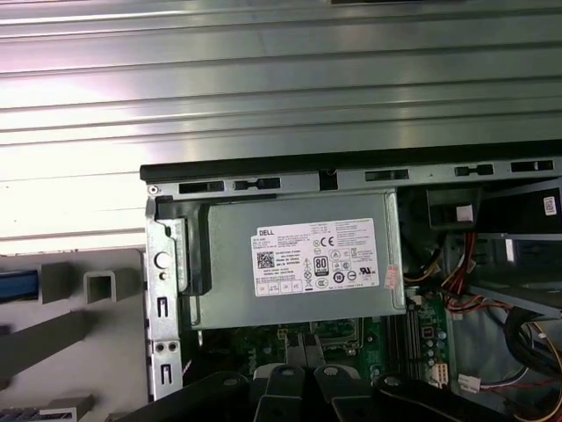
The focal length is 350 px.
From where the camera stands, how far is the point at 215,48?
38.4 cm

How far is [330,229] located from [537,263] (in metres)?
0.279

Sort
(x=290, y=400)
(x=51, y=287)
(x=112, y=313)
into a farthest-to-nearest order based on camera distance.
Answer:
(x=112, y=313) → (x=51, y=287) → (x=290, y=400)

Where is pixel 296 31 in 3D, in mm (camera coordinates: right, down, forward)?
(17, -206, 386)

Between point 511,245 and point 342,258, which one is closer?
point 342,258

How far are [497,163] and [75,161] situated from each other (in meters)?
0.394

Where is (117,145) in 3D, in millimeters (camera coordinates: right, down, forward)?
(-179, -76, 376)

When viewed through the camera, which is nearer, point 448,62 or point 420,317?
point 420,317

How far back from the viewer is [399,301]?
21.6 centimetres

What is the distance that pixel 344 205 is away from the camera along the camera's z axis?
8.58 inches

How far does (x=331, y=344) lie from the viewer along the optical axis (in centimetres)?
34.8

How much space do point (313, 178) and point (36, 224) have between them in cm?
32.8

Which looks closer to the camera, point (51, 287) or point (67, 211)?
point (51, 287)

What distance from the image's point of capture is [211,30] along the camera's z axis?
385 mm

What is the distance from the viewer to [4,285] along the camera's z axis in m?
0.287

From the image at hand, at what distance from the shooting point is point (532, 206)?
0.250 m

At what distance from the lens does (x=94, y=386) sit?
0.356 metres

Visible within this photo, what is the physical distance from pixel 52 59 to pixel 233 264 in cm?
34.4

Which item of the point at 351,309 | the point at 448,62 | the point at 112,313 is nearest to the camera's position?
the point at 351,309

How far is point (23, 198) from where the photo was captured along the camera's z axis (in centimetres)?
37.1

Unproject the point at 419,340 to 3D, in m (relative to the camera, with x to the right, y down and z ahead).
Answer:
(0.140, 0.126, 0.349)

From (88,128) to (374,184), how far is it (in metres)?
0.324

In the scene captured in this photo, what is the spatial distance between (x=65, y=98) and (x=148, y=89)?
92mm
